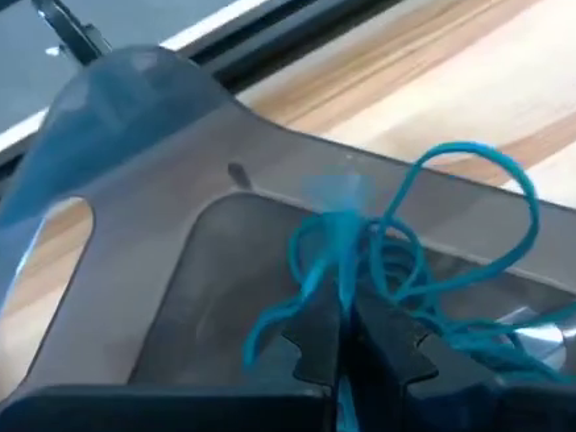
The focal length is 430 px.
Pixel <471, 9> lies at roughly 0.188 meters from the camera.
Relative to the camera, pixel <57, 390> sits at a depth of 0.035 meters.
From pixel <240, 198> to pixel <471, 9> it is 0.132 meters.
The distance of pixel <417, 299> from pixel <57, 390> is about 0.137 meters.
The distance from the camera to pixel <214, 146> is 0.182 meters.
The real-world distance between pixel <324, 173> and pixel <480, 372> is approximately 0.122 meters.
